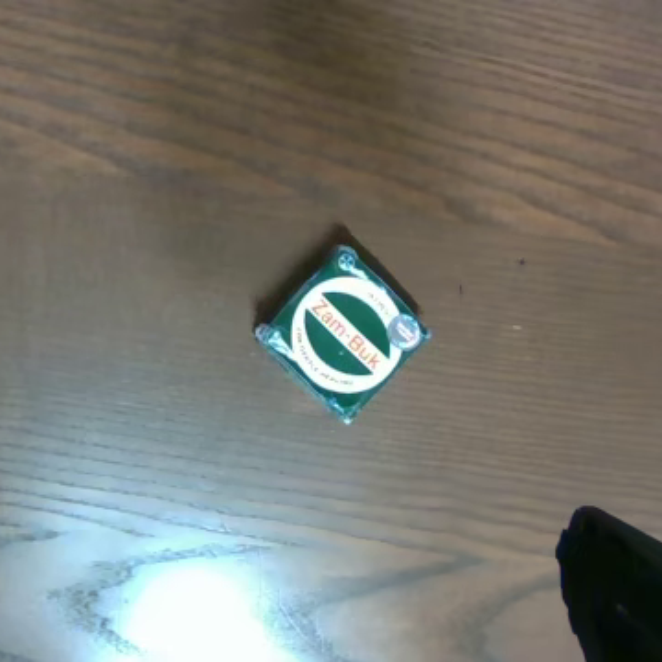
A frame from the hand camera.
Tell me how much farther the gripper must advance to line up with the teal packet at (346, 331).
a: 0.306 meters
b: 0.491 meters
c: 0.190 meters

c

What's the lateral misalignment of the teal packet at (346, 331) relative to the jaws?
a: right: 0.038 meters
b: left: 0.038 meters

a

